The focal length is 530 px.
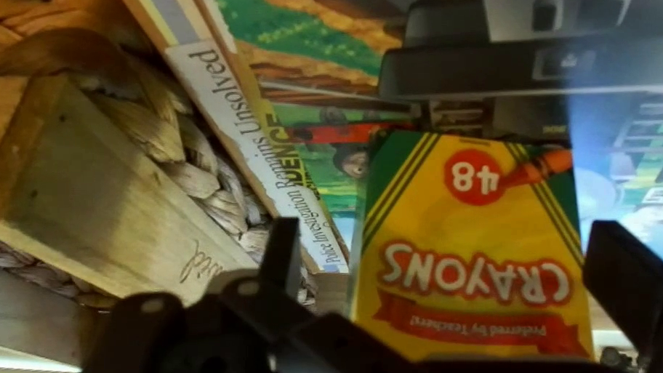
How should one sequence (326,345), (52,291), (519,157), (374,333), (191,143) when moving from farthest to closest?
(52,291)
(191,143)
(519,157)
(374,333)
(326,345)

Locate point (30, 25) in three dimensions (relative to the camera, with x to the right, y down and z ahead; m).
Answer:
(-0.095, -0.051, 0.170)

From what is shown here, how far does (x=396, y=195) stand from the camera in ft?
0.600

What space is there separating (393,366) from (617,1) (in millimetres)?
110

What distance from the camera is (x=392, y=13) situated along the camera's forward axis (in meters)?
0.146

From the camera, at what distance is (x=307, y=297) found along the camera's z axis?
1.284 ft

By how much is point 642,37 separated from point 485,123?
56 millimetres

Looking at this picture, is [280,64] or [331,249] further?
[331,249]

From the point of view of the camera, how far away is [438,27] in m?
0.149

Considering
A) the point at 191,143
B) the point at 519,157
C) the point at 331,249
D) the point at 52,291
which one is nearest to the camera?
the point at 519,157

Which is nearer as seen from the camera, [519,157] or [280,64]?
[280,64]

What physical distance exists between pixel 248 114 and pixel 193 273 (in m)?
0.070

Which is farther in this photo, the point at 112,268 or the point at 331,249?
the point at 331,249

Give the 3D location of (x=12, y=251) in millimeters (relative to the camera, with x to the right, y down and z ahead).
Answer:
(-210, 43, 357)

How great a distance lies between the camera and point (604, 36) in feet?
0.476

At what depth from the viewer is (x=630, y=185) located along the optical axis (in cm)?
21.3

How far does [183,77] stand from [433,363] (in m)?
0.139

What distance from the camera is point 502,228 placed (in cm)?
17.8

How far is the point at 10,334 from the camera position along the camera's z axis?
358mm

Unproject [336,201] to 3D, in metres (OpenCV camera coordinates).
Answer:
(0.002, 0.007, 0.257)

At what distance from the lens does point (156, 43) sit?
0.176 metres

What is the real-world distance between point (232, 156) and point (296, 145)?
4.2 centimetres
